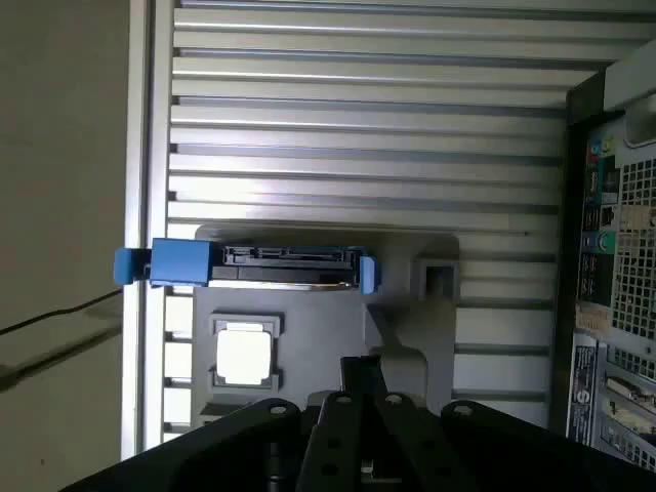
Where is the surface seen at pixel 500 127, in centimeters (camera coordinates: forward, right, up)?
(33.3, 14.3, 10.2)

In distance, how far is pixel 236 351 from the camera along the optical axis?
12.77 inches

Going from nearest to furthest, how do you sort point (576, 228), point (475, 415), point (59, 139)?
point (475, 415), point (576, 228), point (59, 139)

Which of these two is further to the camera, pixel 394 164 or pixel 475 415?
pixel 394 164

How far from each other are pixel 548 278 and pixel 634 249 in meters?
0.083

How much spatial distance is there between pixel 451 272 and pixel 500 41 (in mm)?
198

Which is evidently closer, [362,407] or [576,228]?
[362,407]

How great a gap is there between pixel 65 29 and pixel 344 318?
133.0 centimetres

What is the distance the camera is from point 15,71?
3.835 feet

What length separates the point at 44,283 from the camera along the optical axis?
117.9cm

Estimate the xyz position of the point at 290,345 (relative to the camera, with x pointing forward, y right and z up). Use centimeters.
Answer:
(33.6, -3.0, -7.8)

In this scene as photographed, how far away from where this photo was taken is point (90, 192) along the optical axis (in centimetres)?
116.7

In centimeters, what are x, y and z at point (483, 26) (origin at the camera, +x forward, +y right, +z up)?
(33.0, 12.8, 18.6)

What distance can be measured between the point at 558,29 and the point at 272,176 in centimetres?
26.4

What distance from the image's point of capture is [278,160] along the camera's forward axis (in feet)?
1.107

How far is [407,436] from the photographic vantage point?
3.91 inches

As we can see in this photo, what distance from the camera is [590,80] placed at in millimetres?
284

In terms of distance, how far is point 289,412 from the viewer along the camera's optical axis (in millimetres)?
111

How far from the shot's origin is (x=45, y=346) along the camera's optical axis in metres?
1.187

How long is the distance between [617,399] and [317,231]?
0.809 ft

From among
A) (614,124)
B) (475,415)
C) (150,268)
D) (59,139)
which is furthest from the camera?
(59,139)

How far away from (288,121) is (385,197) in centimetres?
10.2

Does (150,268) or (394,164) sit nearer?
(150,268)
